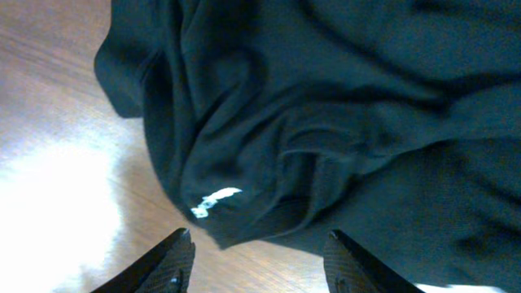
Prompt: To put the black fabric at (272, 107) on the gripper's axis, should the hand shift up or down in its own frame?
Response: up

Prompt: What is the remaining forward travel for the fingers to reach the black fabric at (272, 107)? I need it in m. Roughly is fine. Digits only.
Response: 0.10

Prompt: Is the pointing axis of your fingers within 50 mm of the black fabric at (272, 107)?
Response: yes

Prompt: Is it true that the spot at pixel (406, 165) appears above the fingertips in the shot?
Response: yes

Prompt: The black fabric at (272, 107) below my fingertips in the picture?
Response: no

